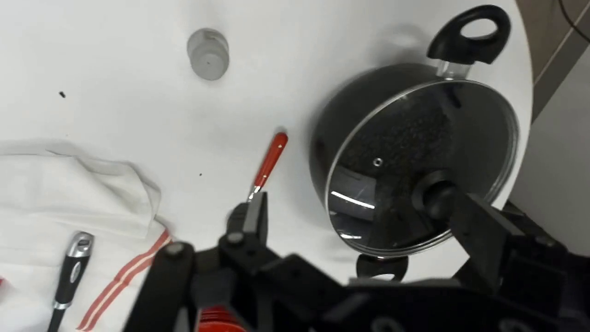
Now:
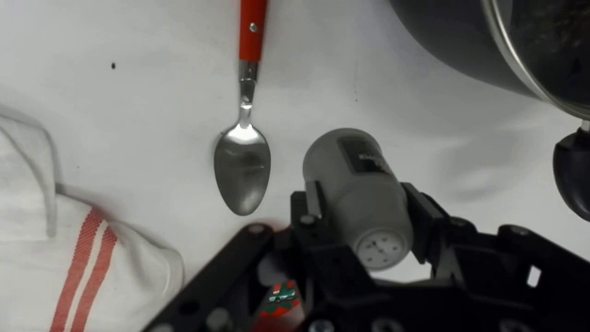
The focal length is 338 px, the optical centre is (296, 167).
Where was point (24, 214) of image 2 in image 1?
[140, 226]
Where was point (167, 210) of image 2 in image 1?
[197, 235]
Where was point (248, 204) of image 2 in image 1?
hidden
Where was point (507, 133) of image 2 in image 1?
hidden
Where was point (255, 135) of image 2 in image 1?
hidden
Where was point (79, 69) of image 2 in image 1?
[187, 174]
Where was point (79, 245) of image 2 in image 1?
[155, 244]
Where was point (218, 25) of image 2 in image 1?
[249, 169]
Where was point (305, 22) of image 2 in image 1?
[285, 175]
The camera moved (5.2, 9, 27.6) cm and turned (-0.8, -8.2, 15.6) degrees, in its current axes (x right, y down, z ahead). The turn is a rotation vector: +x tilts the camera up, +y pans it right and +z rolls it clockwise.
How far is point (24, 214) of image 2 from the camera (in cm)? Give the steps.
Match in image 1: (140, 226)
Lens distortion: small
Without the rotation = (140, 226) rotated by (0.8, 8.2, -15.6) degrees = (215, 250)
Shift in x = 215 - 24 = 191 px
Pixels from centre = 215 - 296 = -81 px
Depth = (focal length · move right - pixels from centre · move ahead) / shift = (338 · 5.2 - (-81) · 27.6) / 191 = (1757.6 - (-2235.6)) / 191 = 3993.2 / 191 = 20.9 cm
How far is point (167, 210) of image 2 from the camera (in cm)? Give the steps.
Match in image 1: (197, 235)
Lens distortion: small
Without the rotation = (197, 235) rotated by (0.8, 8.2, -15.6) degrees = (268, 245)
Shift in x = 268 - 167 = 101 px
Pixels from centre = 268 - 296 = -28 px
Depth = (focal length · move right - pixels from centre · move ahead) / shift = (338 · 5.2 - (-28) · 27.6) / 101 = (1757.6 - (-772.8)) / 101 = 2530.4 / 101 = 25.1 cm
